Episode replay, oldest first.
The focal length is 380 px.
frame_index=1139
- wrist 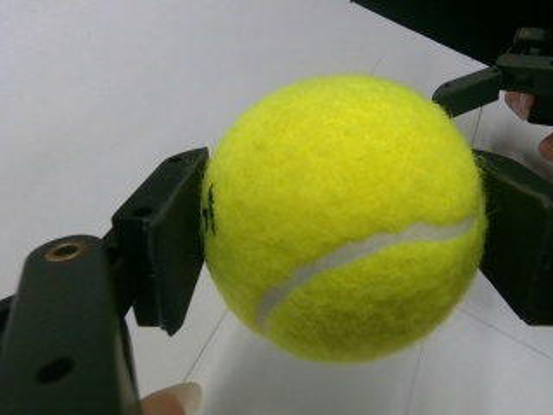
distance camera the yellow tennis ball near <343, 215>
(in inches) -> Roughly 2.2 inches from the viewpoint.
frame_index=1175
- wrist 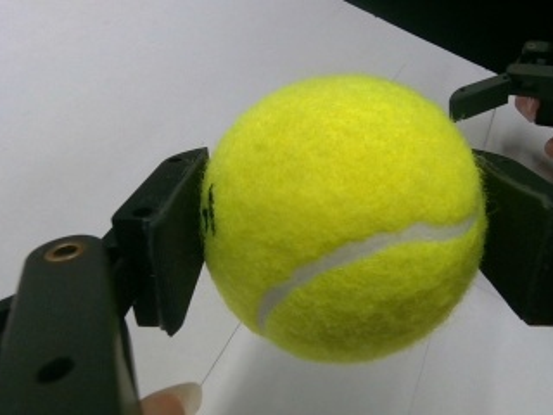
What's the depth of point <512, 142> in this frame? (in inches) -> The camera is 12.1 inches from point <512, 142>.
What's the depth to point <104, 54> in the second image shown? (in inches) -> 11.0 inches or so.
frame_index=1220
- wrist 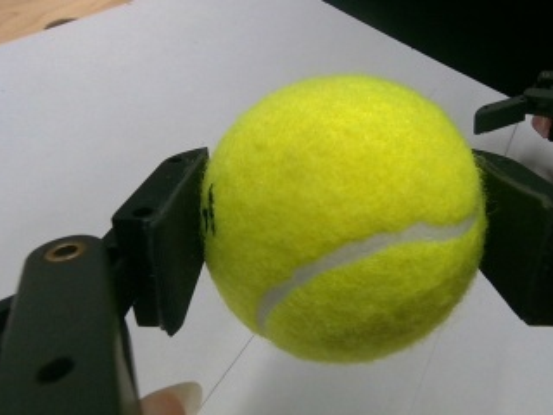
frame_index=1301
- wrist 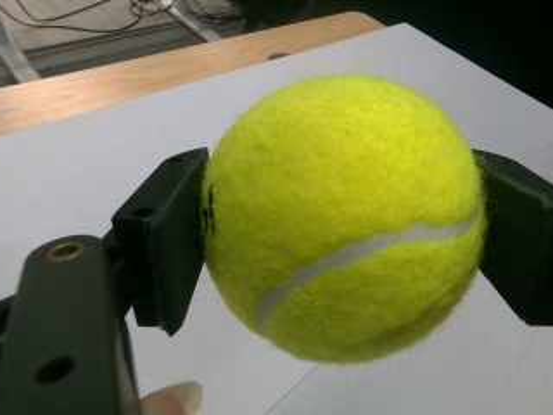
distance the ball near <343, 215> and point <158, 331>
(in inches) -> The distance is about 8.3 inches.
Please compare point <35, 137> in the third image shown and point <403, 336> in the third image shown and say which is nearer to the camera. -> Point <403, 336> in the third image shown is the nearer one.
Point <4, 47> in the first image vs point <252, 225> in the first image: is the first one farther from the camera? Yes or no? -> yes
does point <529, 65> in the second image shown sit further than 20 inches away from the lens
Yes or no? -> no
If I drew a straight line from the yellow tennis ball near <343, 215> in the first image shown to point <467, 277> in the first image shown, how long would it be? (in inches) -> Around 1.2 inches.
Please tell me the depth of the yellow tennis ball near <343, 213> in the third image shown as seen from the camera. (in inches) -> Maybe 2.3 inches.
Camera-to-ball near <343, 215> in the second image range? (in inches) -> 2.2 inches.
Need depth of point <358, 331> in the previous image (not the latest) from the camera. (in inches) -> That's 2.5 inches.
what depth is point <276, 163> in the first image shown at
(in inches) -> The depth is 2.4 inches.
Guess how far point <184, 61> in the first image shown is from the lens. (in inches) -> Its depth is about 10.2 inches.
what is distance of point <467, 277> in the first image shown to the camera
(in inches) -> 2.6 inches or so.
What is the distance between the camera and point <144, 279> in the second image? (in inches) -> About 3.0 inches from the camera.
